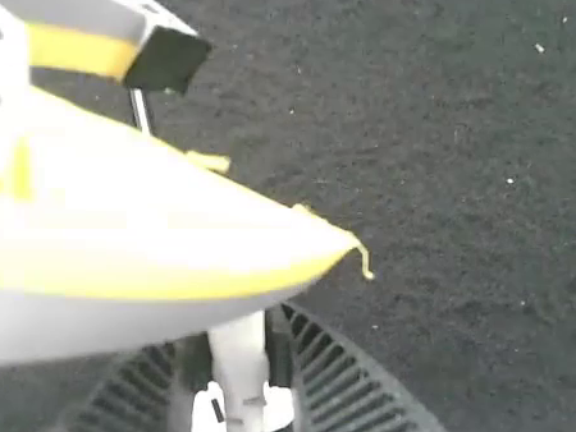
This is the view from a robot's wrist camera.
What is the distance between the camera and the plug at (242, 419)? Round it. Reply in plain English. It's roughly 0.11 metres from the lens.
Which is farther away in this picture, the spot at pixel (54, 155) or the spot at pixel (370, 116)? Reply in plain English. The spot at pixel (370, 116) lies farther out.
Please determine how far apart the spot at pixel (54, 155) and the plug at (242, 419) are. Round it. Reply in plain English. roughly 0.07 metres
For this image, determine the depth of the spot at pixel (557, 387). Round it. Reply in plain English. I'd estimate 0.18 metres.
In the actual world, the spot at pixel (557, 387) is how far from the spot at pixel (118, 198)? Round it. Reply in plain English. Straight line: 0.16 metres.
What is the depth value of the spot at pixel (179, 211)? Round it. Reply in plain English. Roughly 0.07 metres from the viewpoint.
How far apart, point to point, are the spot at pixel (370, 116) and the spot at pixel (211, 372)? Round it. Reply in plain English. It comes to 0.13 metres.
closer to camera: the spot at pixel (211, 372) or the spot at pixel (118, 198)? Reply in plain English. The spot at pixel (118, 198) is closest.
